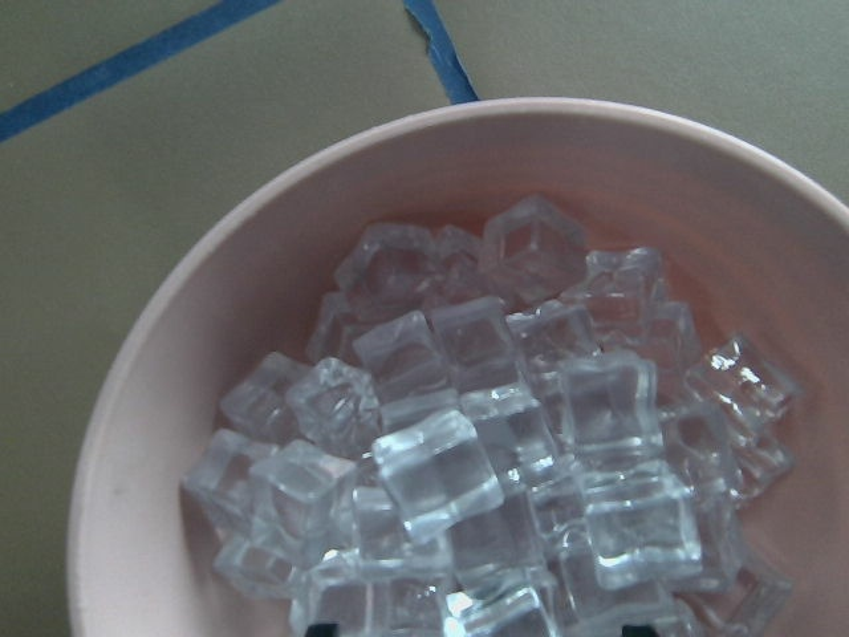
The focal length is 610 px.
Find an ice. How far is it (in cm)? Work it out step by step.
Location: (438, 474)
Opposite edges: (414, 425), (457, 520)
Size in the image = sqrt((457 - 414)^2 + (520 - 425)^2) = 104 px
Real size ≈ 2.4 cm
Depth = focal length * real size / size in the image = 610 * 2.4 / 104 = 14.1 cm
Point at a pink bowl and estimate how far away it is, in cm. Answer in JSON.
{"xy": [752, 239], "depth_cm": 15.2}
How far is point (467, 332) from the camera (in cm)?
17.8
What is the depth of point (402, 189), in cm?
15.9
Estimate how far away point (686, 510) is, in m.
0.149
